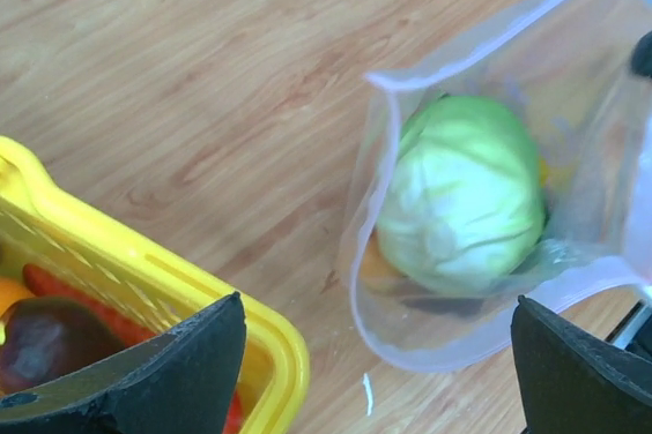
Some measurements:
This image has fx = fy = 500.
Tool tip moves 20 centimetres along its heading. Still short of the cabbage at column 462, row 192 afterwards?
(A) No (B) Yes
(A)

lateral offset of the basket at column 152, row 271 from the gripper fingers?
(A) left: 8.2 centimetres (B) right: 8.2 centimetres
(A)

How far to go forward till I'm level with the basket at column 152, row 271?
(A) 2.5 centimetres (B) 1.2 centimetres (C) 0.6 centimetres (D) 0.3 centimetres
(A)

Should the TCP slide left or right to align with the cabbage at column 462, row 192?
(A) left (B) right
(B)

